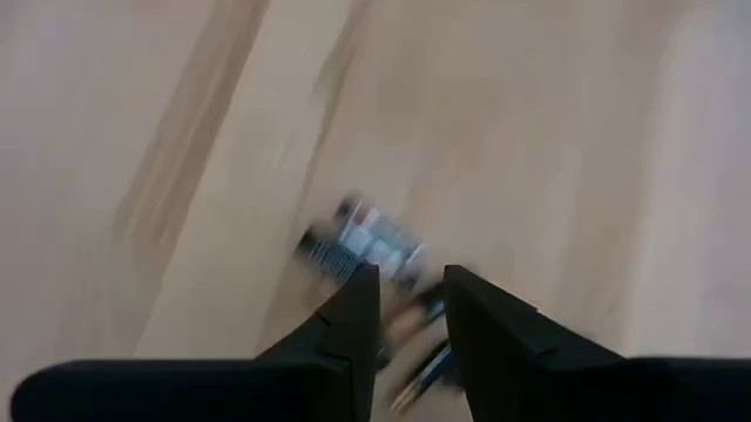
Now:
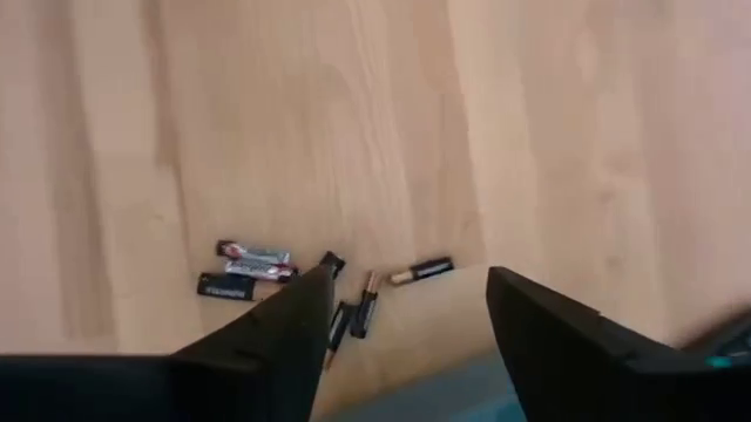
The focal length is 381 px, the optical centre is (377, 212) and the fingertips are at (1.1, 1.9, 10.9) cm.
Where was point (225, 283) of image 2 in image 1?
[330, 254]
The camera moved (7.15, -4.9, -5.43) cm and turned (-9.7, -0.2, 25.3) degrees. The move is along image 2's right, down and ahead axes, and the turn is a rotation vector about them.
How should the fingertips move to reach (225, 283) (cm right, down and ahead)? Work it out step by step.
Same point in image 1: (330, 254)
Lens distortion: small
With the camera's turn undone = (330, 254) rotated by (9.7, 0.2, -25.3) degrees = (340, 207)
Parallax in x = 340 − 225 = 115 px
Pixels from centre = 340 − 377 = -37 px
Depth = (focal length × move right − pixels from centre × move ahead) ÷ parallax = (381 × 7.15 − (-37) × (-5.43)) ÷ 115 = (2724.15 − 200.91) ÷ 115 = 2523.24 ÷ 115 = 21.9 cm
Right of the camera = (x − centre x) × depth ÷ focal length = (225 − 377) × 21.9 ÷ 381 = -8.7 cm
Down from the camera = (y − centre y) × depth ÷ focal length = (283 − 212) × 21.9 ÷ 381 = 4.1 cm
From the fingertips = (right, down, depth) − fingertips = (-8.7, 4.1, 21.9) − (1.1, 1.9, 10.9) = (-9.8, 2.2, 11.0) cm
Between the fingers? no
